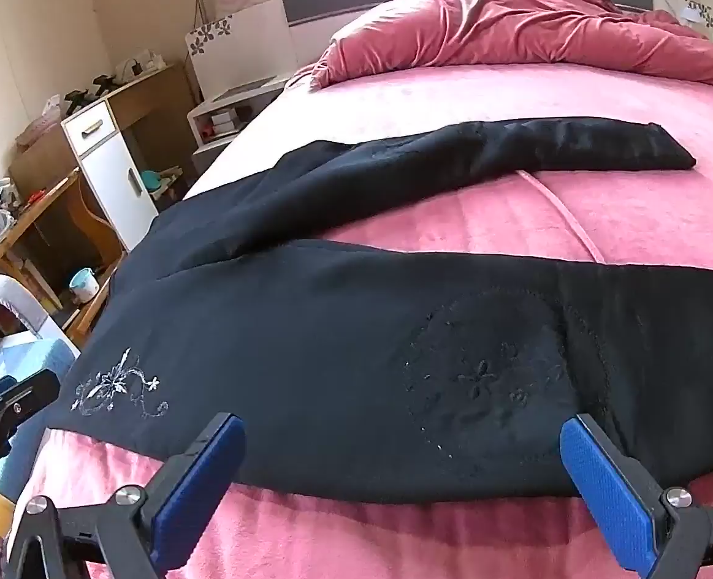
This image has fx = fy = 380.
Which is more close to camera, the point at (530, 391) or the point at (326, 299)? point at (530, 391)
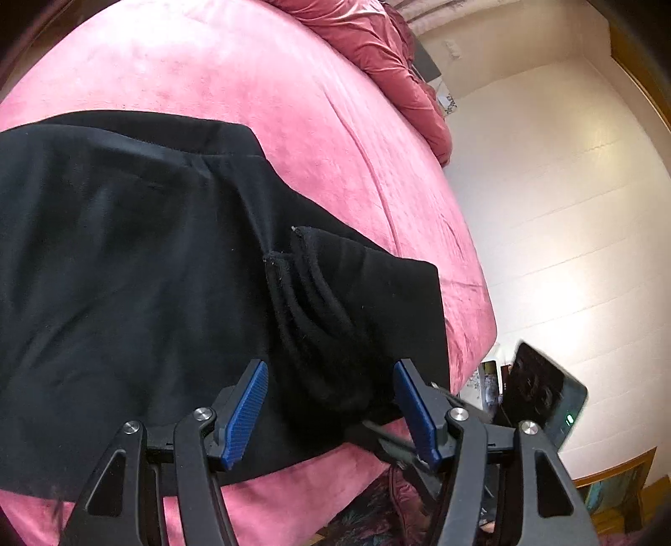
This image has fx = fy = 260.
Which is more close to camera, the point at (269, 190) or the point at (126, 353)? point at (126, 353)
